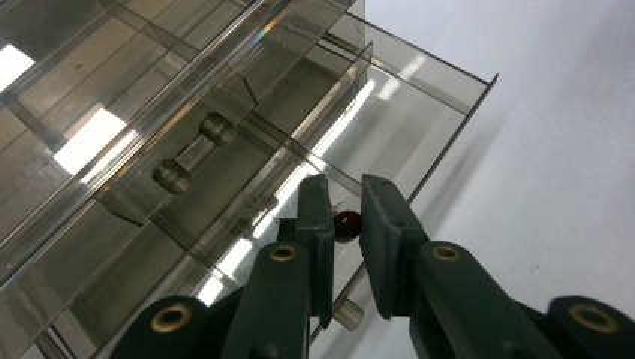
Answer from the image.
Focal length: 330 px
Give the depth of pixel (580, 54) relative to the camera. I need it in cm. 21.9 cm.
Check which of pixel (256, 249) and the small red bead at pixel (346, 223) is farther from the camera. Pixel (256, 249).
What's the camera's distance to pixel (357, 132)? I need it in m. 0.219 m.
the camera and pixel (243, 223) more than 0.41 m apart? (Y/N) N.
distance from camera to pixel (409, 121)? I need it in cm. 21.6 cm.
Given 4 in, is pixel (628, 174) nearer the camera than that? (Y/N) N.
